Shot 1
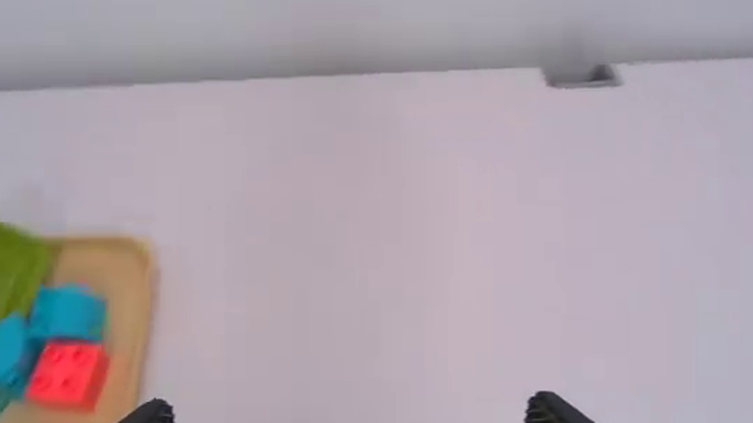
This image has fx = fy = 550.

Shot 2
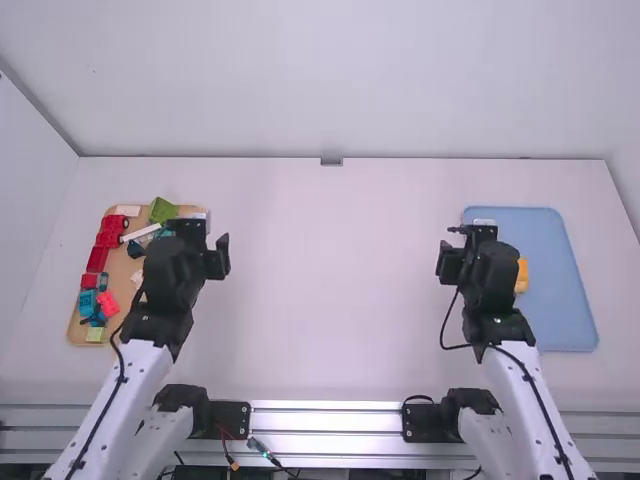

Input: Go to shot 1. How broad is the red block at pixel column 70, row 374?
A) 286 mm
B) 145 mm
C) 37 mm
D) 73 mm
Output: C)
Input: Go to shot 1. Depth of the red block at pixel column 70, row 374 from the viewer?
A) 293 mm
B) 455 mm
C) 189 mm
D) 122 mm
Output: A)
